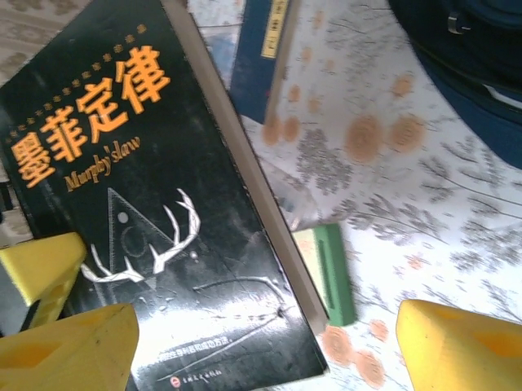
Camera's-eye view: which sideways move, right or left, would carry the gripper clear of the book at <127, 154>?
right
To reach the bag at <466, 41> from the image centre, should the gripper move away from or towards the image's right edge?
towards
